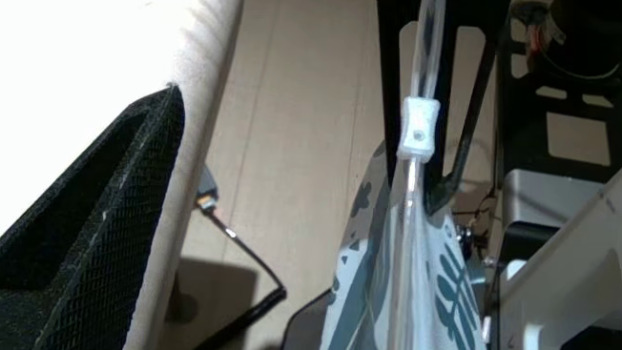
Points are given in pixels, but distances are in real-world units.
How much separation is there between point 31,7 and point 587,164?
47.3 cm

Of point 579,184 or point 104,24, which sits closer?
point 104,24

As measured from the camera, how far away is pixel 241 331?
1045mm

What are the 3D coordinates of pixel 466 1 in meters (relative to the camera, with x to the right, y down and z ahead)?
(0.041, -0.046, 0.158)

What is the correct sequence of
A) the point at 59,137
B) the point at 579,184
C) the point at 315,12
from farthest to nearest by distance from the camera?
1. the point at 315,12
2. the point at 579,184
3. the point at 59,137

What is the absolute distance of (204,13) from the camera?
368 millimetres

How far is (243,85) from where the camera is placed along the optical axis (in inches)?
49.76

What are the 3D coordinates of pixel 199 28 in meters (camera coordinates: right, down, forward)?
(-0.063, -0.086, 0.360)

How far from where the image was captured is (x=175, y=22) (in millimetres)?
353

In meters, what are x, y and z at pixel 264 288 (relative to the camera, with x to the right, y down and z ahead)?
(-0.074, 0.189, 1.083)

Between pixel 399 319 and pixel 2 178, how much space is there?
0.223 meters

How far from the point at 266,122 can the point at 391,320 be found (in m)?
1.107

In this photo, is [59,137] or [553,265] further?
[553,265]

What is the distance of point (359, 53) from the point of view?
1354 mm

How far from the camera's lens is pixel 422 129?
147 mm

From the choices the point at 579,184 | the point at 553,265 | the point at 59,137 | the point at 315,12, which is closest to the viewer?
the point at 59,137

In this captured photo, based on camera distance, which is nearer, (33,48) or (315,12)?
(33,48)

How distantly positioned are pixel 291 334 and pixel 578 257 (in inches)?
20.30

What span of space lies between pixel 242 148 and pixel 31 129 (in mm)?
894

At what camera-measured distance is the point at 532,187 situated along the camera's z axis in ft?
1.765

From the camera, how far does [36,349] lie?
72mm

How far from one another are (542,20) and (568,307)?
0.338 metres

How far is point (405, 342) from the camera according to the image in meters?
0.135
